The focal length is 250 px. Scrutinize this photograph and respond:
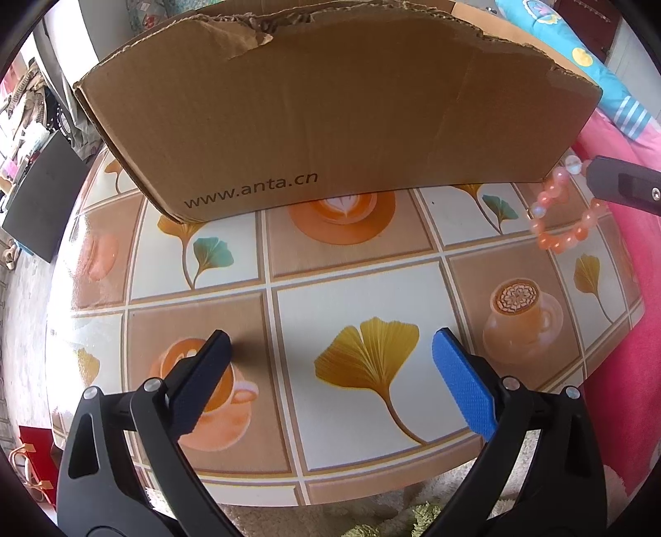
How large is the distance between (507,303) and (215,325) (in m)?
0.161

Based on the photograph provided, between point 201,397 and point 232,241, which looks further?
point 232,241

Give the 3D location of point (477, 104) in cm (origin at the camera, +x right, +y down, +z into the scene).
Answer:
(6.8, -7.5, 8.8)

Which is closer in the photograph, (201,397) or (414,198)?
(201,397)

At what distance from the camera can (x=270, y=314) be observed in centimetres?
12.0

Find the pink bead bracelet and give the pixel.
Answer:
(568, 210)

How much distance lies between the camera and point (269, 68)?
0.066 metres

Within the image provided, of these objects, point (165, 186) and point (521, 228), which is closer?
point (165, 186)

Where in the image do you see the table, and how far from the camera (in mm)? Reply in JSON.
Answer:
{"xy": [355, 298], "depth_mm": 124}

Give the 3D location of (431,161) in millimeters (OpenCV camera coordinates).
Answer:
(55, -57, 126)

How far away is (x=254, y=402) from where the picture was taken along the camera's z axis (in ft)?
0.334

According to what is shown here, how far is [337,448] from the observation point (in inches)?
3.68

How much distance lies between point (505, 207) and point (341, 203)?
0.392 ft

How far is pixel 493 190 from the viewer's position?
0.155 m

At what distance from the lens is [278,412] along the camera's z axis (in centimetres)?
10.1

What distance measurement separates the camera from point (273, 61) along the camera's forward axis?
6.4 cm

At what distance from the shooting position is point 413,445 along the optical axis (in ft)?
0.304

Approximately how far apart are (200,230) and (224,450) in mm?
125

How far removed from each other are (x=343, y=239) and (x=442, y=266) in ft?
0.186
